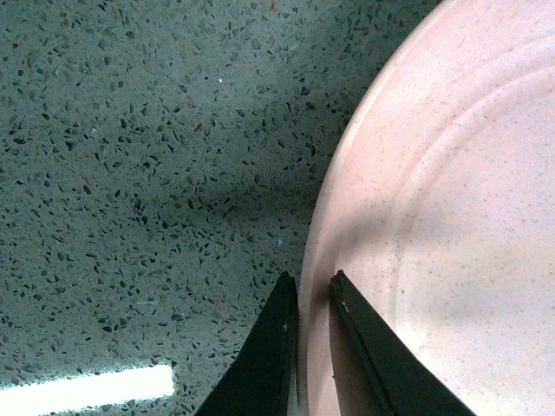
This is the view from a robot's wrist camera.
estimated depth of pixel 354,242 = 10.9 cm
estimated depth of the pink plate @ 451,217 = 11.5 cm
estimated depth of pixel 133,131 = 10.7 cm
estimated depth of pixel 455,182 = 11.4 cm
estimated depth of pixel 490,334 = 11.9 cm
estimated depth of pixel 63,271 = 10.8 cm
